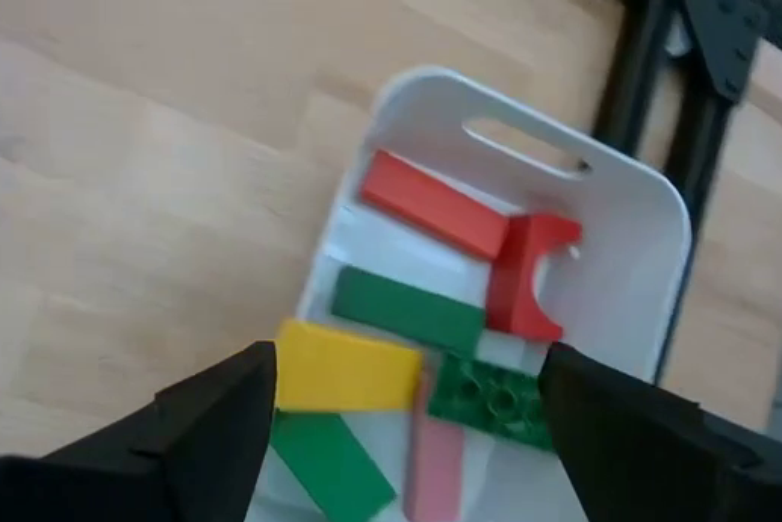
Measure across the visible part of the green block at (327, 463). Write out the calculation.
Real size: about 2.9 cm
Edges: (301, 484), (357, 441)
Size in the image = sqrt((357 - 301)^2 + (484 - 441)^2) = 71 px
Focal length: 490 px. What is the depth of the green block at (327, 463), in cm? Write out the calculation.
Distance = focal length * real size / size in the image = 490 * 2.9 / 71 = 20.0 cm
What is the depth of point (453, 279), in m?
0.255
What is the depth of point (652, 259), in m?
0.207
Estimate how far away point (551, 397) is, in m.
0.100
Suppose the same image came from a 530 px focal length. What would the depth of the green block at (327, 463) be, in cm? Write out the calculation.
Distance = focal length * real size / size in the image = 530 * 2.9 / 71 = 21.6 cm
